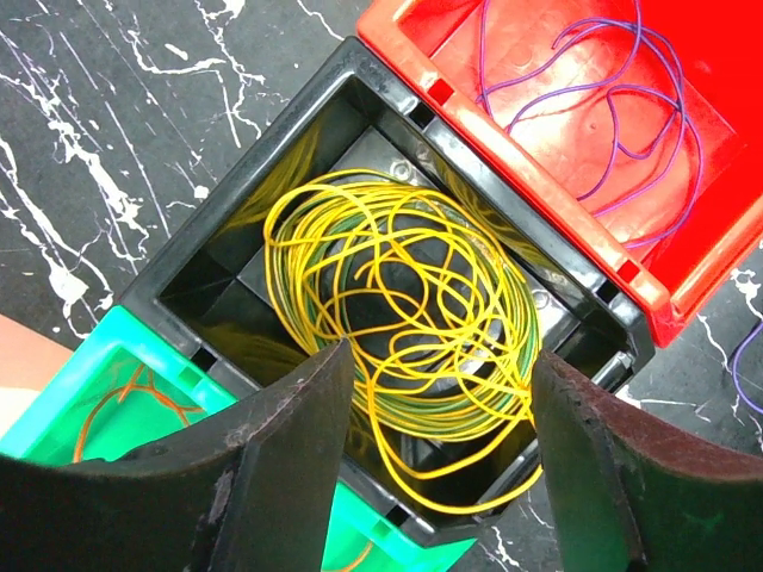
How big is the sideways gap from the hand to the black bin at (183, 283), and which way? Round it.
left by 0.09 m

Robot, how far forward along the approach axis is the black bin from your fingertips? Round it.
roughly 0.04 m

